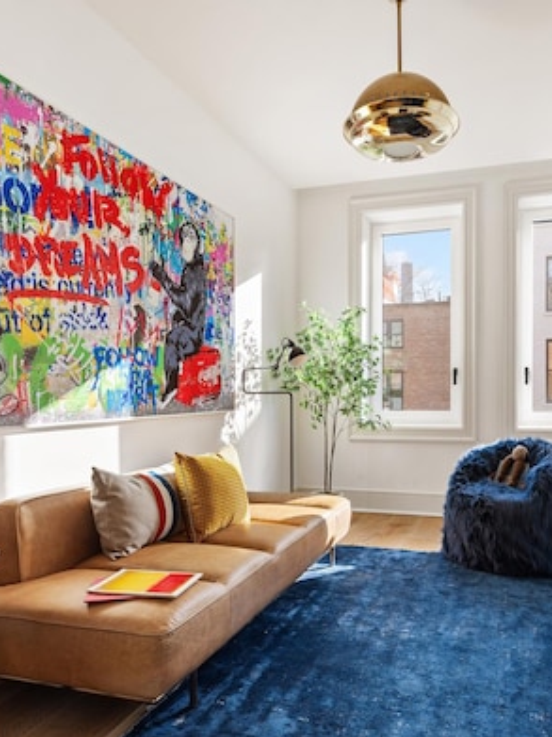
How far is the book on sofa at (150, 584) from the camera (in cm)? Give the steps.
Edges: (90, 586), (197, 581)
Physical size ≈ 35.1 cm
Size in pixels = sqrt((197 - 90)^2 + (586 - 581)^2) = 107 px
Focal length ≈ 570 px
Distance = focal length * physical size / size in pixels = 570 * 35.1 / 107 = 187.0 cm
